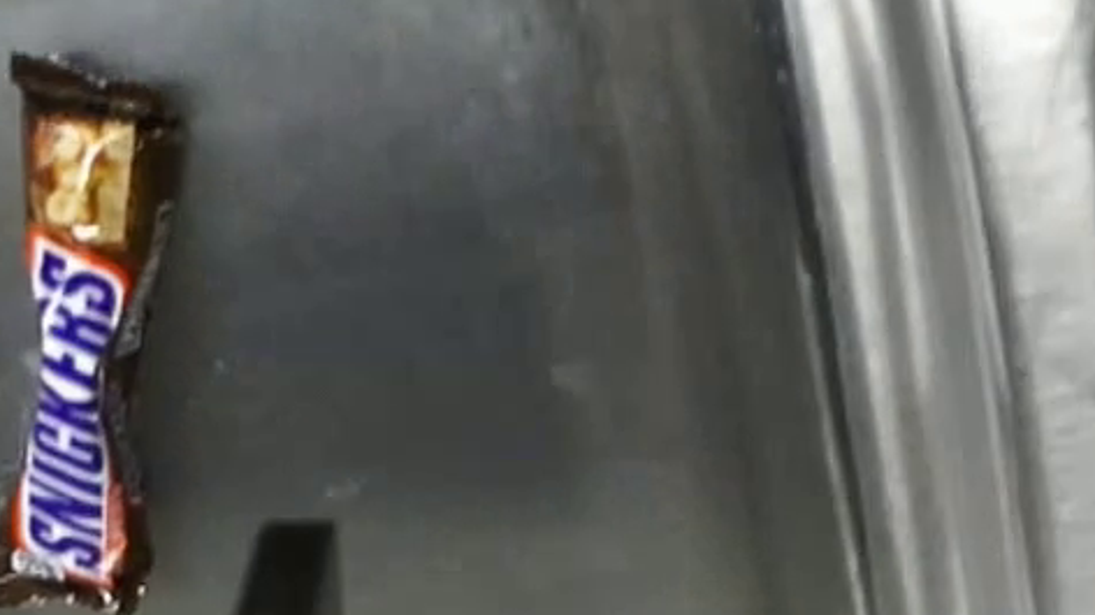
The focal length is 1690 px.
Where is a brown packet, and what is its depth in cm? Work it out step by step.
Position in the image: (96, 121)
Edge pixels: (74, 605), (97, 76)
Size in pixels = sqrt((97 - 74)^2 + (605 - 76)^2) = 529 px
Physical size ≈ 12.2 cm
Depth = focal length * physical size / size in pixels = 1690 * 12.2 / 529 = 39.0 cm
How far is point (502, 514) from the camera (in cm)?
41.5
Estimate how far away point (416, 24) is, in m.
0.372
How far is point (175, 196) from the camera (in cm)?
38.6
